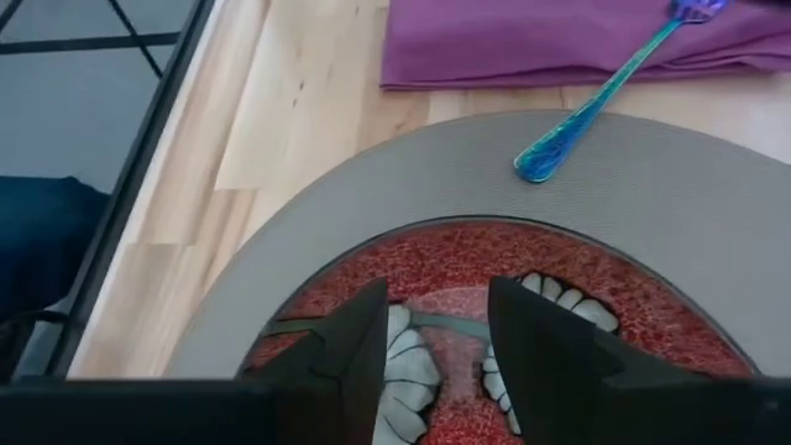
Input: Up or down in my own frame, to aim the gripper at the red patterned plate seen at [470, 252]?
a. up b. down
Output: b
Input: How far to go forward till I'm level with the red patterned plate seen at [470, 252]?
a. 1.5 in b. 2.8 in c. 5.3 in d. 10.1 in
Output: b
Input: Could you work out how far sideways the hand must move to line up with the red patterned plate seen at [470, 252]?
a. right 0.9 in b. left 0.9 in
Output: a
